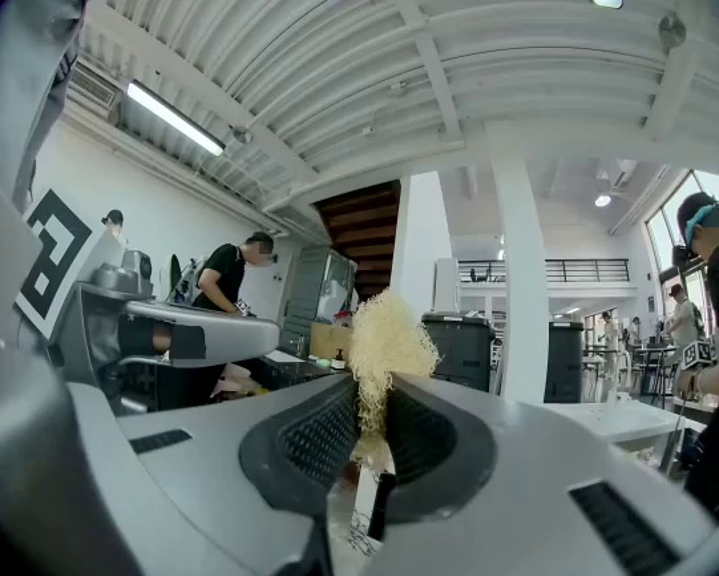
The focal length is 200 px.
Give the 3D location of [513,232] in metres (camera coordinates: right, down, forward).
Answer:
(0.963, -0.340, 1.024)

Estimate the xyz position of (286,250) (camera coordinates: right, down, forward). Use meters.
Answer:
(-1.578, -0.785, 4.154)

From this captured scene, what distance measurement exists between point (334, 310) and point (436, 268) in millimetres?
1546

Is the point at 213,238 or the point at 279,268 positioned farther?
the point at 279,268

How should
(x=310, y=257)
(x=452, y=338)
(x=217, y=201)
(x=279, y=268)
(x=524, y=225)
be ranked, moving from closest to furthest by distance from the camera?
(x=524, y=225) < (x=452, y=338) < (x=310, y=257) < (x=217, y=201) < (x=279, y=268)

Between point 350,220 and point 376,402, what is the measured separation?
2.927 meters

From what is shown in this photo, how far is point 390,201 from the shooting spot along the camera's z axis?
94.95 inches

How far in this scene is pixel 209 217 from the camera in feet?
9.990

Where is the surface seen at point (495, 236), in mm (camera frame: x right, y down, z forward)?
(3690, -1382, 4667)

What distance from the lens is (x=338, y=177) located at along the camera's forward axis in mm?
2095

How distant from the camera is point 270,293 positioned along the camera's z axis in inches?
154.35

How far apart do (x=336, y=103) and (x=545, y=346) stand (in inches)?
95.46

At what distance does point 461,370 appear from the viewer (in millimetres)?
1289

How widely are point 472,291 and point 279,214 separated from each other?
5.777m

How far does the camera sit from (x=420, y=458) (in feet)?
0.239

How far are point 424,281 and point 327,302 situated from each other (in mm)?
1132

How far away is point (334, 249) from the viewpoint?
7.775ft

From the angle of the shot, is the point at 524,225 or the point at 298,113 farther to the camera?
the point at 298,113

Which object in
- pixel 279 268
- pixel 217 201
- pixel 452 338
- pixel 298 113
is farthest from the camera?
pixel 279 268

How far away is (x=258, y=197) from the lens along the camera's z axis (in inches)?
124.18

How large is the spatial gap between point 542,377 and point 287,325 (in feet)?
7.896

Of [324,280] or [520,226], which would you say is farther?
[324,280]

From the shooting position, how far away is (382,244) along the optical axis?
299.0cm
